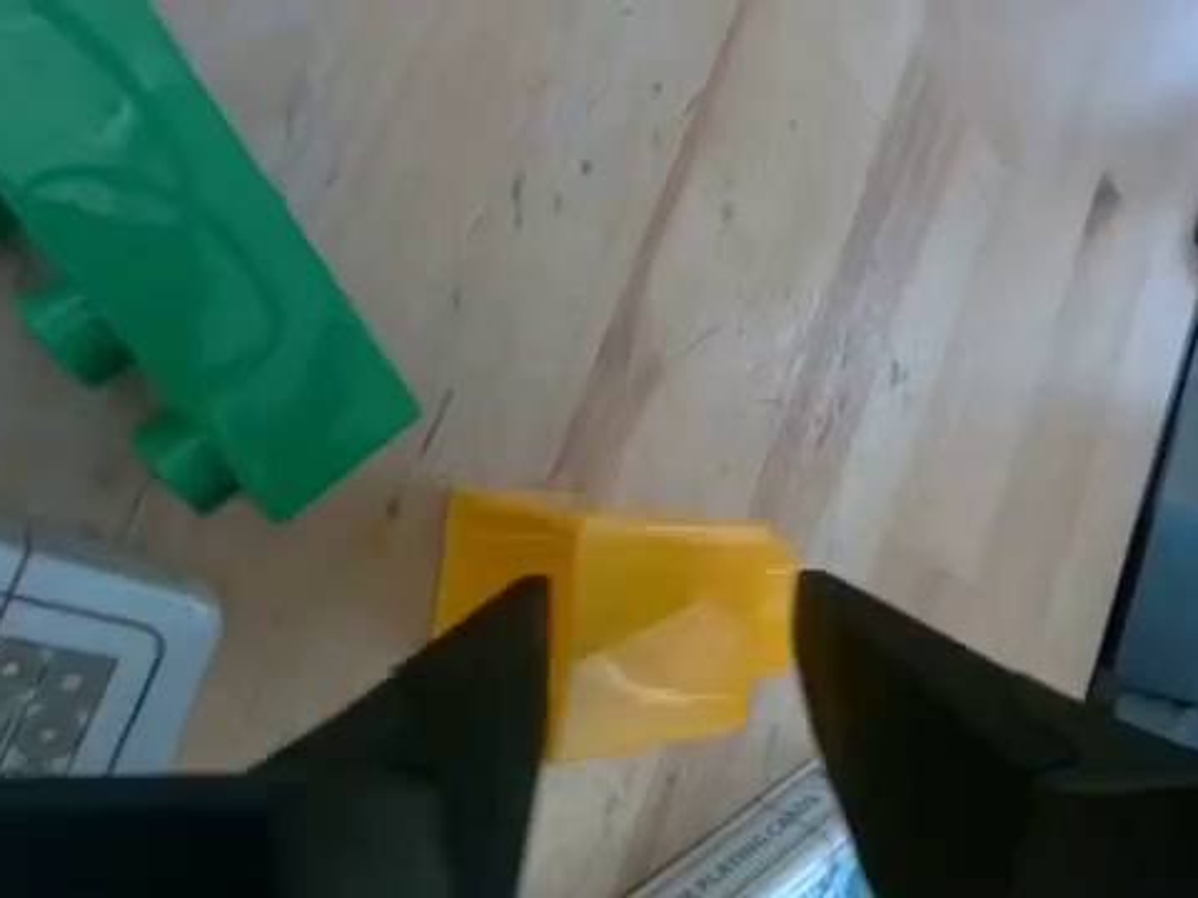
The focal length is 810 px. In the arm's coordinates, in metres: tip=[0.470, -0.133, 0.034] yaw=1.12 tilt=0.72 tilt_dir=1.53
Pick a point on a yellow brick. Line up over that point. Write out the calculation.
Yellow brick: pixel (617, 622)
Spot straight below the gripper: (667, 598)
Offset right in the image ≈ -0.011 m
Offset up in the image ≈ -0.001 m
Image right, in the arm's axes = (cos(yaw), sin(yaw)) = (cos(1.12), sin(1.12)) = (0.436, 0.900)
Image up, in the arm's axes = (-sin(yaw), cos(yaw)) = (-0.900, 0.436)
Move = offset right × image right + offset up × image up = -0.011 × (0.436, 0.900) + (-0.001) × (-0.900, 0.436) = (-0.004, -0.010) m
New position = tip + move = (0.470, -0.133) + (-0.004, -0.010) = (0.466, -0.143) m
Distance to move = √((-0.004)² + (-0.010)²) = 0.011 m
Lined up to begin with (within 0.02 m)? 0.011 < 0.02, so yes
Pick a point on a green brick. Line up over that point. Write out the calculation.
Green brick: pixel (126, 238)
Spot straight below the gripper: (667, 598)
Offset right in the image ≈ -0.063 m
Offset up in the image ≈ 0.042 m
Image right, in the arm's axes = (cos(yaw), sin(yaw)) = (cos(1.12), sin(1.12)) = (0.436, 0.900)
Image up, in the arm's axes = (-sin(yaw), cos(yaw)) = (-0.900, 0.436)
Move = offset right × image right + offset up × image up = -0.063 × (0.436, 0.900) + 0.042 × (-0.900, 0.436) = (-0.065, -0.038) m
New position = tip + move = (0.470, -0.133) + (-0.065, -0.038) = (0.405, -0.171) m
Distance to move = √((-0.065)² + (-0.038)²) = 0.075 m
Lined up to begin with (within 0.02 m)? 0.075 ≥ 0.02, so no
